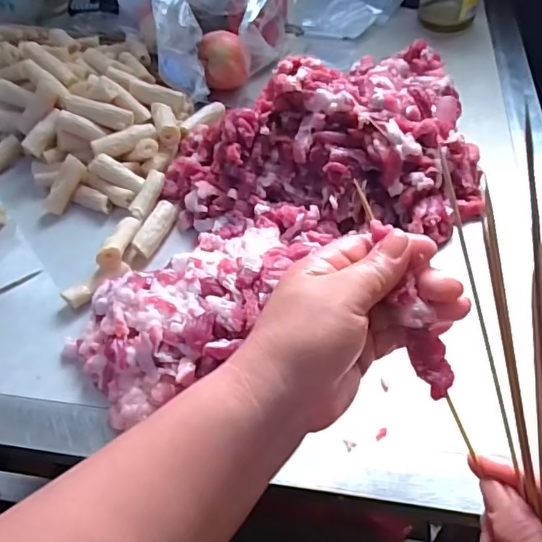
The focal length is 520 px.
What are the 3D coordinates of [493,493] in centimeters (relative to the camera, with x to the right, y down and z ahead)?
(11.7, 11.7, 27.4)

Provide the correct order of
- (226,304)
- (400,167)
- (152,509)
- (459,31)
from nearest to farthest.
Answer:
(152,509), (226,304), (400,167), (459,31)

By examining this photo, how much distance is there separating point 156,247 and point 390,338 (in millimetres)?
261

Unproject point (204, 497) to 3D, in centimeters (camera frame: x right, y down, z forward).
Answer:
(-2.9, 10.0, 22.9)

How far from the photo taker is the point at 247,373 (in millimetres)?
248

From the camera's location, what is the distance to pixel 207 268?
420mm

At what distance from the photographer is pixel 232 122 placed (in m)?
0.476

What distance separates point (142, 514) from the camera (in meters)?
0.220

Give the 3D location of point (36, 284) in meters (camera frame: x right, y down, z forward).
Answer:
(-0.216, 0.012, 0.478)

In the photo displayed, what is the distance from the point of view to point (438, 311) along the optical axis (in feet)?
0.947

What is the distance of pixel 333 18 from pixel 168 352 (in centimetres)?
55.2

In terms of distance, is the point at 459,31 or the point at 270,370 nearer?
the point at 270,370

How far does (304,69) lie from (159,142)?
17.3cm

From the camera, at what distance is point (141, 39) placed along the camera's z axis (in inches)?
26.85

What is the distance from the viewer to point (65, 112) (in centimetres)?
54.4

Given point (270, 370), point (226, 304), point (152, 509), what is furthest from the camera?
point (226, 304)

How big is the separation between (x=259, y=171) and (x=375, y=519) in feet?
1.466

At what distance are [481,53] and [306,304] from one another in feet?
1.876

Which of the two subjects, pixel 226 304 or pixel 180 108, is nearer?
pixel 226 304

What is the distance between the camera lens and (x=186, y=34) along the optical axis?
613 mm

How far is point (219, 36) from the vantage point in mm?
624

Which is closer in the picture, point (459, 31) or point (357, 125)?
point (357, 125)

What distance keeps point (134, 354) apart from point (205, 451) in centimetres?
16.2
